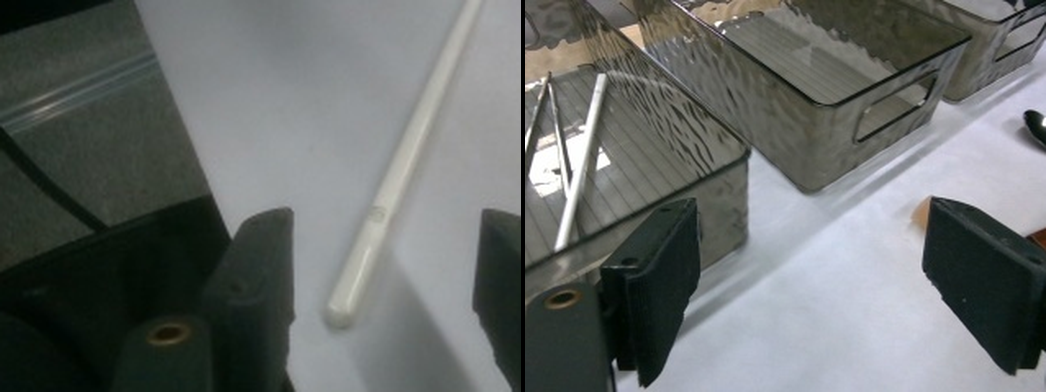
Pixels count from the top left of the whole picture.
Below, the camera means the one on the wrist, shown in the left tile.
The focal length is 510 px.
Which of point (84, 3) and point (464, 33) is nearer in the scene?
point (464, 33)

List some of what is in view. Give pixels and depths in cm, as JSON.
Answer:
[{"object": "white chopstick", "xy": [417, 131], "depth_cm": 16.0}]

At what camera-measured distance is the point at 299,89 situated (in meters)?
0.184

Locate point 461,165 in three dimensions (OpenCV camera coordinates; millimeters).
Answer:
(63, -10, 150)

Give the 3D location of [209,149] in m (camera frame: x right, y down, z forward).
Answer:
(-0.017, -0.016, 0.179)

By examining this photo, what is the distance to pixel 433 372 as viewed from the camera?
0.120 m

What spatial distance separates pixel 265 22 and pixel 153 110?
3.171 feet

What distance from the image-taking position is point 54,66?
129.8 cm

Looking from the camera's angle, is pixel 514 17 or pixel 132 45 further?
pixel 132 45

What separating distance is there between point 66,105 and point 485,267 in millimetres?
1235

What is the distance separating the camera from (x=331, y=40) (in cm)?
19.5

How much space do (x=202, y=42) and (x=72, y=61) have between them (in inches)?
46.79

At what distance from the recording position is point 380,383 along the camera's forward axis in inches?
4.78

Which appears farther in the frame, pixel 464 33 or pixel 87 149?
pixel 87 149

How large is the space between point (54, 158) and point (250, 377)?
3.751ft

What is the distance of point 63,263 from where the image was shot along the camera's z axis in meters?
0.304

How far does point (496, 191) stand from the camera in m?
0.143

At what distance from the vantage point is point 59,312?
0.228m
